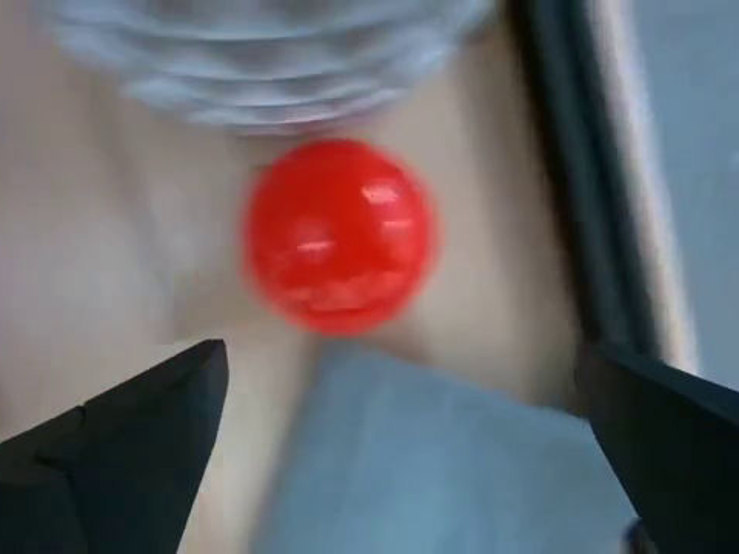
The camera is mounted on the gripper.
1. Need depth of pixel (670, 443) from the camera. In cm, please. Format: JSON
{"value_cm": 8}
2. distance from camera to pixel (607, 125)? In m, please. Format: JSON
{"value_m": 0.16}
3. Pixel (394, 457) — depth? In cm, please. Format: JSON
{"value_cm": 16}
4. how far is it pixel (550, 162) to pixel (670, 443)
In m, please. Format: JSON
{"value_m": 0.11}
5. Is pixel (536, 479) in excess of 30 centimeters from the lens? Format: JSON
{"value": false}
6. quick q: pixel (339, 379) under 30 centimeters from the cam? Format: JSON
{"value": true}
